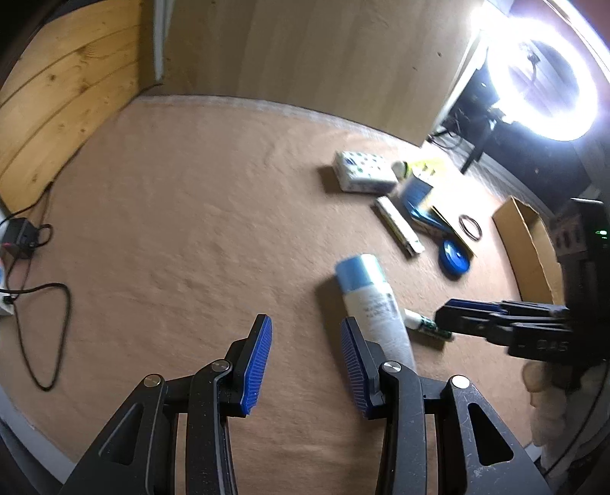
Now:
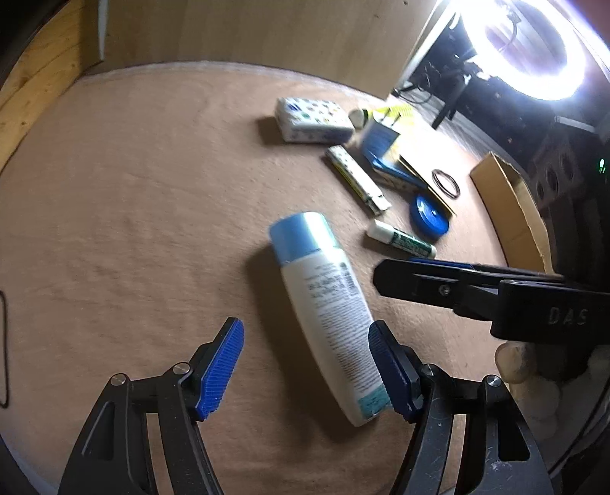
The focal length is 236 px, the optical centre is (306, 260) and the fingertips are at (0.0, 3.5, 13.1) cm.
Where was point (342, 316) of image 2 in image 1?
[387, 331]
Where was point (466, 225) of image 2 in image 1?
[485, 265]
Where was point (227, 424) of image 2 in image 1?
[290, 412]
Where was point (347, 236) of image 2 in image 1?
[391, 273]
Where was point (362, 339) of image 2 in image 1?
[399, 350]
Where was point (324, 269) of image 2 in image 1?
[375, 297]
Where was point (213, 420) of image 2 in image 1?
[278, 407]
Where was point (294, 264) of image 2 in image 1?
[354, 293]
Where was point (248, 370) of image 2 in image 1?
[314, 370]
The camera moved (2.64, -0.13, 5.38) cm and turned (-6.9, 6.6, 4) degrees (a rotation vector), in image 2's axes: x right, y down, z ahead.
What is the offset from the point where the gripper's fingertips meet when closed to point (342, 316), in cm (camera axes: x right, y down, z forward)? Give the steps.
Same point in image 1: (387, 331)
Lens distortion: too large to triangulate
Depth by eye ≈ 13.2 cm
Right of the camera = (x − centre x) × depth ÷ focal length = (342 − 306) × 13.2 ÷ 236 = 2.0 cm
Down from the camera = (y − centre y) × depth ÷ focal length = (316 − 260) × 13.2 ÷ 236 = 3.1 cm
From the fingertips = (right, down, depth) − fingertips = (2.0, 3.1, 13.2) − (0.0, 3.5, 13.1) = (2.0, -0.4, 0.1) cm
Would the fingertips close on that exact spot? maybe
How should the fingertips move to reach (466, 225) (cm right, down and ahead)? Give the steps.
Same point in image 1: (485, 265)
Lens distortion: too large to triangulate
Depth by eye ≈ 26.0 cm
Right of the camera ≈ 21.4 cm
Down from the camera ≈ -4.6 cm
From the fingertips = (right, down, depth) − fingertips = (21.4, -4.6, 26.0) − (0.0, 3.5, 13.1) = (21.4, -8.1, 12.9) cm
Would the fingertips close on that exact spot? no
